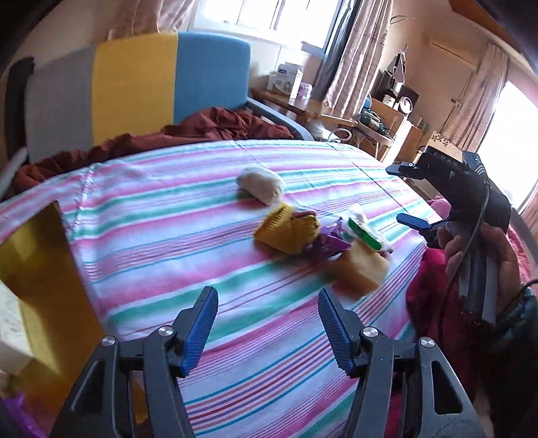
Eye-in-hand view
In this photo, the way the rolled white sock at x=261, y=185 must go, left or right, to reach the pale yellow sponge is right.
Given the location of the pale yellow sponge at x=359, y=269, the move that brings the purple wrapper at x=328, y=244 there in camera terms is 1.4 inches to the right, 1.2 inches down and 0.8 inches back.
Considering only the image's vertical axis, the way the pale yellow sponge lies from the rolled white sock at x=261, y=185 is down.
